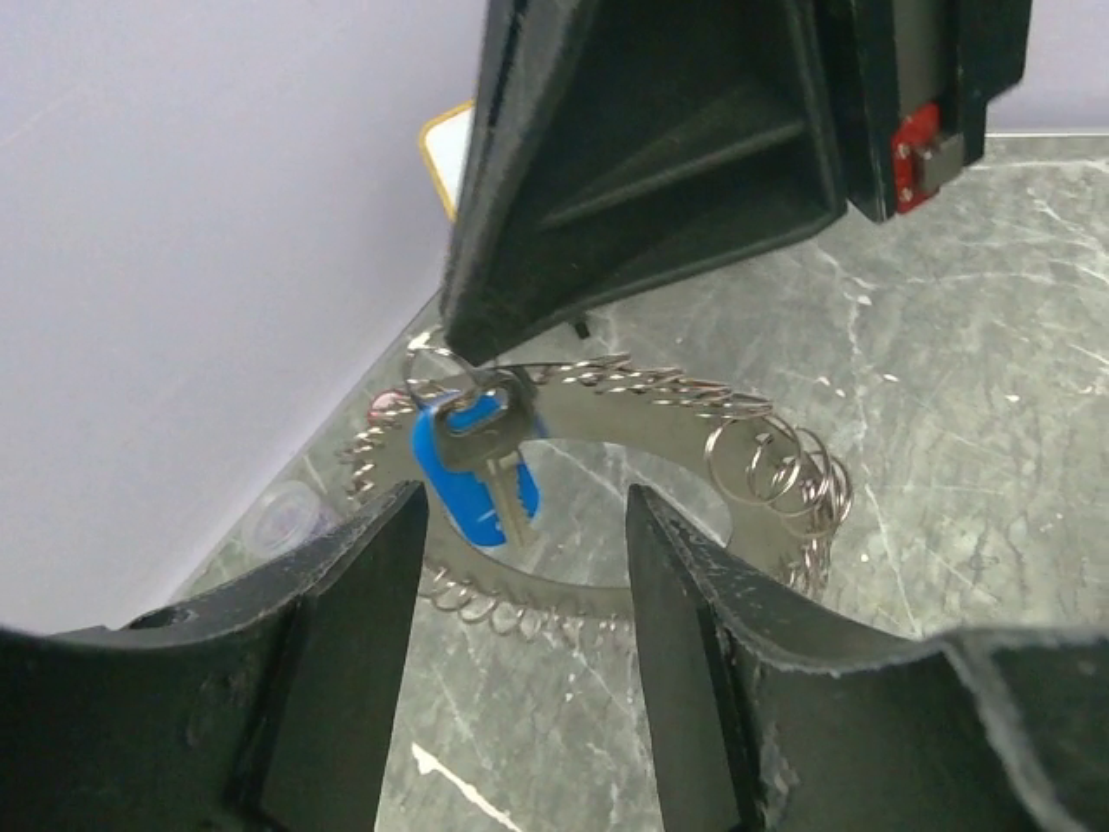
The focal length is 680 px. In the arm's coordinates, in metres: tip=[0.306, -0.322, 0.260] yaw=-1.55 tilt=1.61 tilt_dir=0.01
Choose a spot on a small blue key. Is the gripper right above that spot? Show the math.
Small blue key: at (460, 442)
Where the gripper would land: (748, 790)
Error right in the picture ≈ -0.019 m
Error up in the picture ≈ 0.013 m
Picture right, in the arm's axes = (cos(yaw), sin(yaw)) = (cos(-1.55), sin(-1.55)) = (0.021, -1.000)
Picture up, in the arm's axes = (-sin(yaw), cos(yaw)) = (1.000, 0.021)
Move = error right × picture right + error up × picture up = -0.019 × (0.021, -1.000) + 0.013 × (1.000, 0.021) = (0.013, 0.019) m
Goal = tip + move = (0.306, -0.322) + (0.013, 0.019) = (0.319, -0.303) m
Length of the move = √(0.013² + 0.019²) = 0.023 m
Lined up (within 0.02 m)? 0.023 ≥ 0.02, so no
